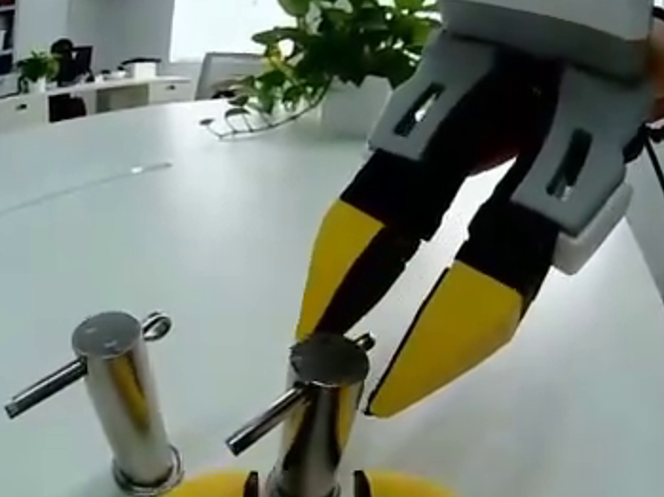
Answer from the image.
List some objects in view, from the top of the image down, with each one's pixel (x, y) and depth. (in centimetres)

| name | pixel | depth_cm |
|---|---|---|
| green potted plant | [36, 69] | 229.9 |
| gray mesh chair | [219, 71] | 187.3 |

